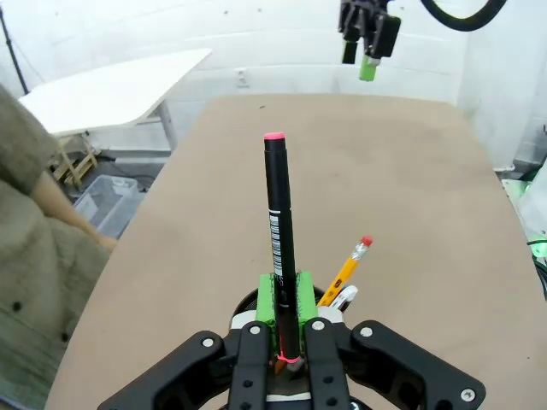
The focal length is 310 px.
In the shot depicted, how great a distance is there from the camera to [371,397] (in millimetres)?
243

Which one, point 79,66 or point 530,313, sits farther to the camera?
point 79,66

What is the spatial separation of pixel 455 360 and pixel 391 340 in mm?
249

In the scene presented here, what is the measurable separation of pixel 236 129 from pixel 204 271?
0.318 meters

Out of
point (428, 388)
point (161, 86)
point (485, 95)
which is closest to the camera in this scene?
point (428, 388)

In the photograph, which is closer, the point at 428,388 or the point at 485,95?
the point at 428,388

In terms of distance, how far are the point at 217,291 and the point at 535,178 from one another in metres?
0.684

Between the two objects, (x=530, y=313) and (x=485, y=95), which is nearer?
(x=530, y=313)

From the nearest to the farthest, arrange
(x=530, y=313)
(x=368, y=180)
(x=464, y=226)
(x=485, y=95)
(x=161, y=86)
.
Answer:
1. (x=530, y=313)
2. (x=464, y=226)
3. (x=368, y=180)
4. (x=161, y=86)
5. (x=485, y=95)

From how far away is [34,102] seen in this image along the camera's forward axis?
102.3 centimetres

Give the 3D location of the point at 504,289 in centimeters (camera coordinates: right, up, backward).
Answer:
(28.4, -9.9, -29.6)

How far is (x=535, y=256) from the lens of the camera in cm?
46.8

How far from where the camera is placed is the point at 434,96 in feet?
4.461

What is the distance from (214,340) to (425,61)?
156.3 cm

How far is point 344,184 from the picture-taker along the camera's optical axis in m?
0.451

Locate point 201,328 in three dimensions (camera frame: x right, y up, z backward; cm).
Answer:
(-7.8, -12.8, -31.1)

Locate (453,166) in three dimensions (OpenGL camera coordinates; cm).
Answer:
(30.6, 7.4, -46.3)

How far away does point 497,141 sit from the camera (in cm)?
143.0

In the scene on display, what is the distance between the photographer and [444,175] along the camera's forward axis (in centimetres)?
44.7

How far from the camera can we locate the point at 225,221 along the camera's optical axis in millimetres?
417

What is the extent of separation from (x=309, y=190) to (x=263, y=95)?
0.339 m

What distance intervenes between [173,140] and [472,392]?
1.092 meters

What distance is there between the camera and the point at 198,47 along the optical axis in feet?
4.577
